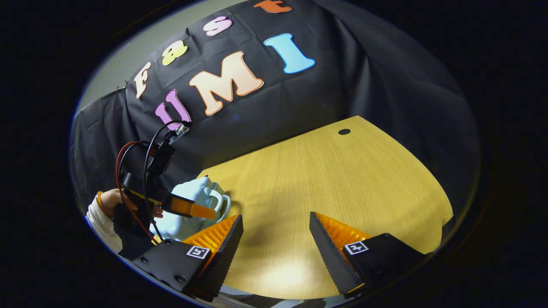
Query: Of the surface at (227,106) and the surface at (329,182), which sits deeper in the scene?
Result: The surface at (227,106)
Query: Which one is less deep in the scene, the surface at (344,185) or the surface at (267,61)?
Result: The surface at (344,185)
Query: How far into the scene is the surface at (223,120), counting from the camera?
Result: About 75.3 centimeters
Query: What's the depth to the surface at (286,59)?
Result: About 55.3 centimeters
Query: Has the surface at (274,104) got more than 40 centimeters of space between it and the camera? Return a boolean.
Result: True
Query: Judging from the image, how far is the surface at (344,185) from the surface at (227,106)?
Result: About 71.6 centimeters
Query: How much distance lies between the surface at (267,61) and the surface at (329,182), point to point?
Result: About 72.0 centimeters
